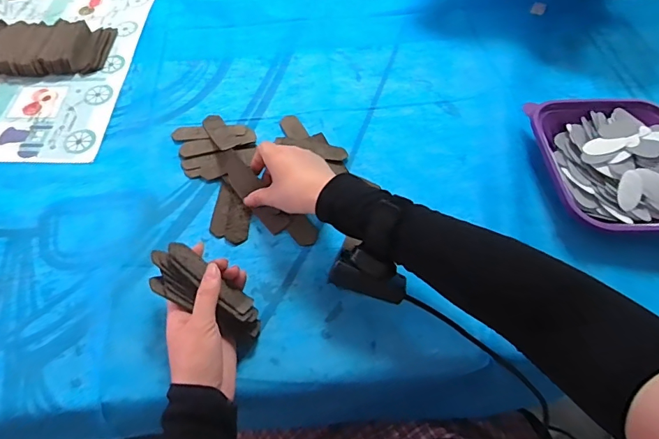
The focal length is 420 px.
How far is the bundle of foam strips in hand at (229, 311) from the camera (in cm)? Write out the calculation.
Edge pixels: (151, 253), (258, 336)
Physical size ≈ 12.8 cm
Apparent size = √((258 - 151)² + (336 - 253)²) = 135 px
Depth = focal length × physical size / apparent size = 420 × 12.8 / 135 = 39.8 cm
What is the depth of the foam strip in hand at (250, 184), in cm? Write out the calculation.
Edge pixels: (219, 152), (285, 229)
Physical size ≈ 11.9 cm
Apparent size = √((285 - 219)² + (229 - 152)²) = 101 px
Depth = focal length × physical size / apparent size = 420 × 11.9 / 101 = 49.5 cm
